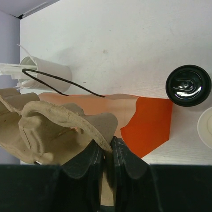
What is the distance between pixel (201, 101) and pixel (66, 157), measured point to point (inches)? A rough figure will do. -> Between pixel (201, 101) and pixel (66, 157), the distance is 11 in.
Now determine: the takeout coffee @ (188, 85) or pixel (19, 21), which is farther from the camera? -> Of the takeout coffee @ (188, 85) and pixel (19, 21), the one sitting further away is pixel (19, 21).
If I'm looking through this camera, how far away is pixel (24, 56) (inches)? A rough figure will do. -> The distance from the camera to pixel (24, 56) is 32 in.
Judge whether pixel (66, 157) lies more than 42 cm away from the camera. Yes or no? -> no
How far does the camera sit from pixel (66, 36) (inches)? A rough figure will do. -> The range from the camera to pixel (66, 36) is 26 in.
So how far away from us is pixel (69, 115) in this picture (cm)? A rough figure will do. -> The camera is separated from pixel (69, 115) by 13 cm.
